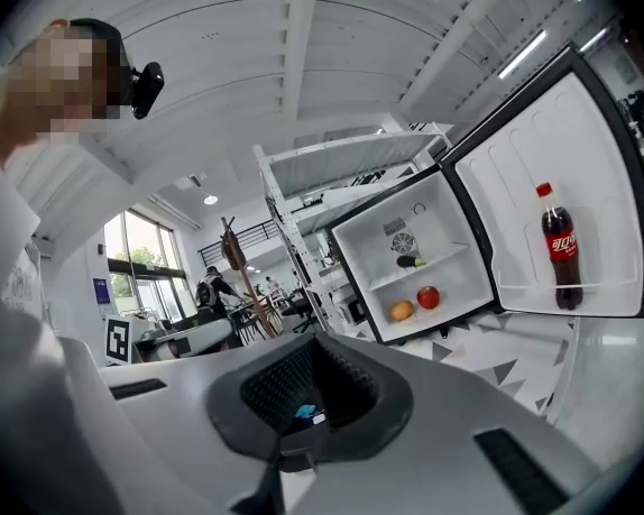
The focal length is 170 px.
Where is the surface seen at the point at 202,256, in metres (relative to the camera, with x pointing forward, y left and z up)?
(6.191, 4.969, 0.001)

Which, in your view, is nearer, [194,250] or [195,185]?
[195,185]

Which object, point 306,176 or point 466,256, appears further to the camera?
point 306,176

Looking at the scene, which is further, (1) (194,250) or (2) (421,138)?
(1) (194,250)

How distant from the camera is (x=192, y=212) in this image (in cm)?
533.8

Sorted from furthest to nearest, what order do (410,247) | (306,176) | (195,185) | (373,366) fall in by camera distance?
1. (195,185)
2. (306,176)
3. (410,247)
4. (373,366)

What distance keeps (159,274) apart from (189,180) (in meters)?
2.825

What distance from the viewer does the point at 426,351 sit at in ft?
1.397

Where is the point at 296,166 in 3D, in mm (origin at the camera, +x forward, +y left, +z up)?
(1103, 177, 645)

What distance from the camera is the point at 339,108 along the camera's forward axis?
176.0cm

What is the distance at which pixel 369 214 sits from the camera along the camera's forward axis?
0.545 m

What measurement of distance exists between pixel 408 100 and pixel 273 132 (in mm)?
2150

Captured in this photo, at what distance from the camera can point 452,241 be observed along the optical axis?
54.6 cm

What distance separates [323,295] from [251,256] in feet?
19.876

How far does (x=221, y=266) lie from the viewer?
20.001ft

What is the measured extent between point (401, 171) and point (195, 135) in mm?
4991

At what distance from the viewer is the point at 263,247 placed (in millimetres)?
6380

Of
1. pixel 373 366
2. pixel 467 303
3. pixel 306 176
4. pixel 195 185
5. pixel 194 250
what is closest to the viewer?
pixel 373 366

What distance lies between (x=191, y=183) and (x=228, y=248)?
4.887 metres

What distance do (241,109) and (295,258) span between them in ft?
5.371

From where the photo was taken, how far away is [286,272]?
6.278 m

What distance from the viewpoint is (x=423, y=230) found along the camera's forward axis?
61.6 cm

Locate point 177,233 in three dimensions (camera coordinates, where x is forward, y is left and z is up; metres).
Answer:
(5.206, 5.450, 0.837)
